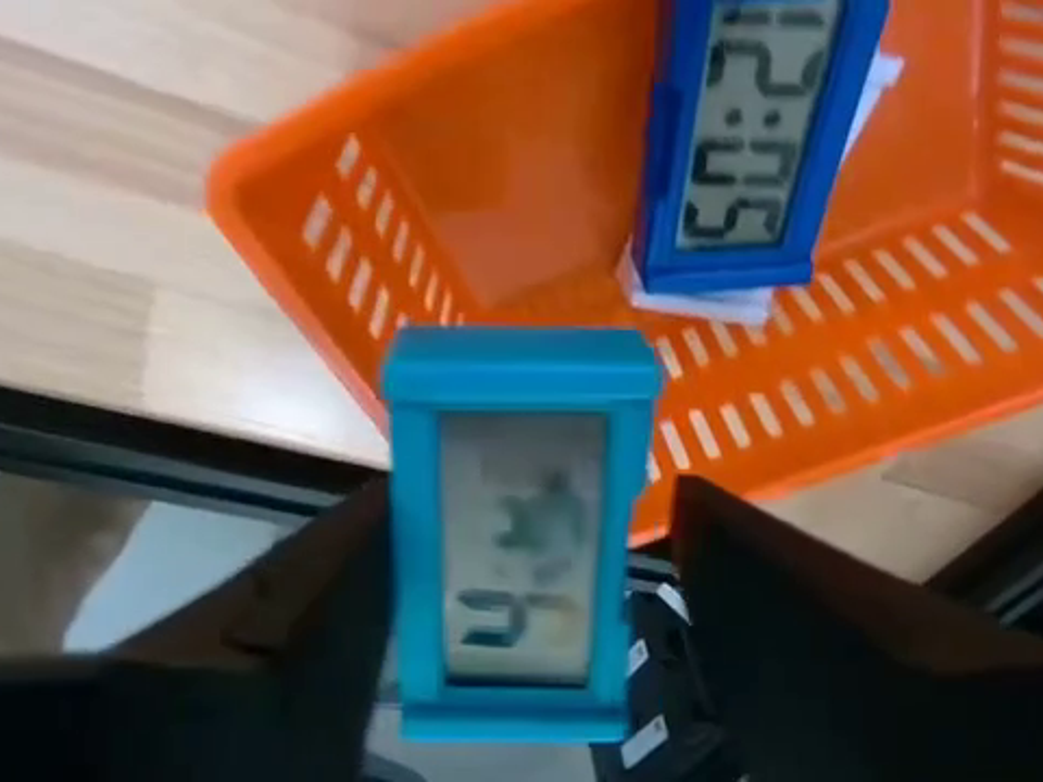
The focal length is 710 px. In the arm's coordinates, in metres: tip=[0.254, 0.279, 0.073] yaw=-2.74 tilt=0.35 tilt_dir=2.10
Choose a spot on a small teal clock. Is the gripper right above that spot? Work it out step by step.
Small teal clock: pixel (520, 541)
Spot straight below the gripper: (545, 506)
Gap right in the picture: about -0.005 m
Gap up in the picture: about 0.008 m (as if seen from straight overhead; perspective puts the point's pixel below the landing spot)
Picture right, in the arm's axes = (cos(yaw), sin(yaw)) = (cos(-2.74), sin(-2.74)) = (-0.920, -0.391)
Picture up, in the arm's axes = (-sin(yaw), cos(yaw)) = (0.391, -0.920)
Move = gap right * picture right + gap up * picture up = -0.005 * (-0.920, -0.391) + 0.008 * (0.391, -0.920) = (0.008, -0.005) m
New position = tip + move = (0.254, 0.279) + (0.008, -0.005) = (0.262, 0.274) m
Length of the move = sqrt(0.008^2 + (-0.005)^2) = 0.009 m
Lined up (within 0.02 m)? 0.009 < 0.02, so yes
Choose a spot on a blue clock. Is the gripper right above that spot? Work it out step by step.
Blue clock: pixel (765, 131)
Spot straight below the gripper: (545, 506)
Gap right in the picture: about 0.048 m
Gap up in the picture: about 0.035 m
Picture right, in the arm's axes = (cos(yaw), sin(yaw)) = (cos(-2.74), sin(-2.74)) = (-0.920, -0.391)
Picture up, in the arm's axes = (-sin(yaw), cos(yaw)) = (0.391, -0.920)
Move = gap right * picture right + gap up * picture up = 0.048 * (-0.920, -0.391) + 0.035 * (0.391, -0.920) = (-0.030, -0.051) m
New position = tip + move = (0.254, 0.279) + (-0.030, -0.051) = (0.224, 0.228) m
Length of the move = sqrt((-0.030)^2 + (-0.051)^2) = 0.059 m
Lined up (within 0.02 m)? 0.059 >= 0.02, so no
